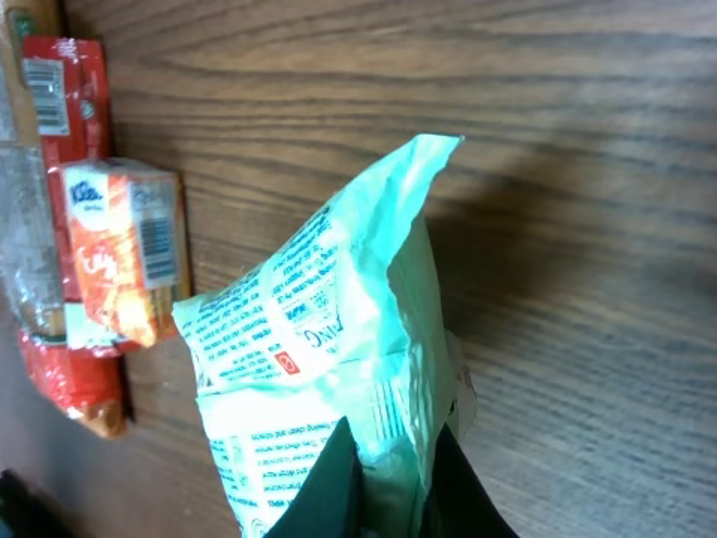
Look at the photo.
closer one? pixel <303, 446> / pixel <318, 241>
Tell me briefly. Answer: Looking at pixel <303, 446> and pixel <318, 241>, the camera sits closer to pixel <318, 241>.
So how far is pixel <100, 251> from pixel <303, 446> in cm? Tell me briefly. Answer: The 3D distance between pixel <100, 251> and pixel <303, 446> comes to 16 cm.
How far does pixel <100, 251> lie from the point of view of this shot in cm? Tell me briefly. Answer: The distance between the lens and pixel <100, 251> is 22 cm.
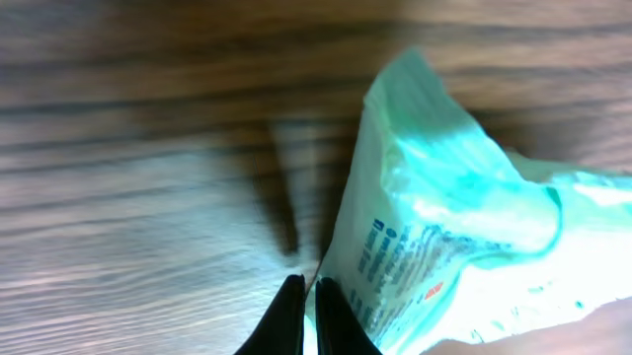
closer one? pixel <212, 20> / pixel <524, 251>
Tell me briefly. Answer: Looking at pixel <212, 20> and pixel <524, 251>, the camera sits closer to pixel <212, 20>.
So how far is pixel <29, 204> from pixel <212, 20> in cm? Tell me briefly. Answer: The 3D distance between pixel <29, 204> and pixel <212, 20> comes to 6 cm.
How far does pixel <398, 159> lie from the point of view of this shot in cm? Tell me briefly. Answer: The distance between the lens and pixel <398, 159> is 6 cm.
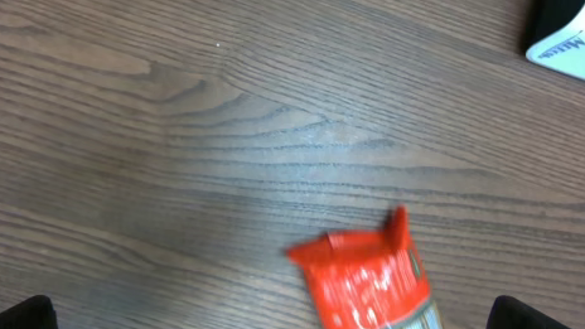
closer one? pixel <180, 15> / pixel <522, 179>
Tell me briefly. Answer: Looking at pixel <180, 15> and pixel <522, 179>, the camera sits closer to pixel <180, 15>.
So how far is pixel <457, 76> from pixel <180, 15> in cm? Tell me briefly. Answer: The 3D distance between pixel <457, 76> and pixel <180, 15> comes to 22 cm.
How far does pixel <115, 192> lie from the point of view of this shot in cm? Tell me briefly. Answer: The distance between the lens and pixel <115, 192> is 28 cm.
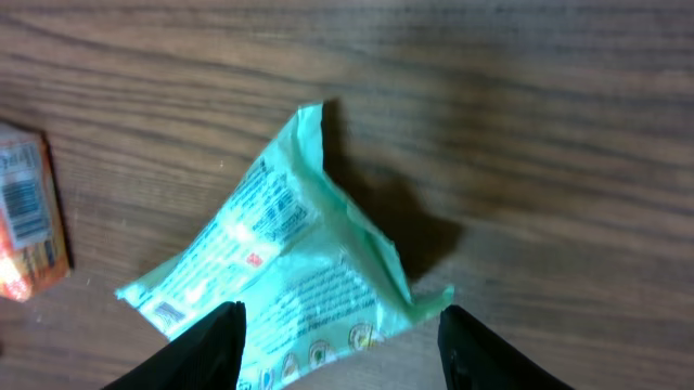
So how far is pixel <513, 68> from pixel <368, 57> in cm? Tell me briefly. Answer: The 3D distance between pixel <513, 68> and pixel <368, 57> comes to 4 cm.
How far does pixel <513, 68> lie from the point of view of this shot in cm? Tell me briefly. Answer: The distance between the lens and pixel <513, 68> is 10 cm.
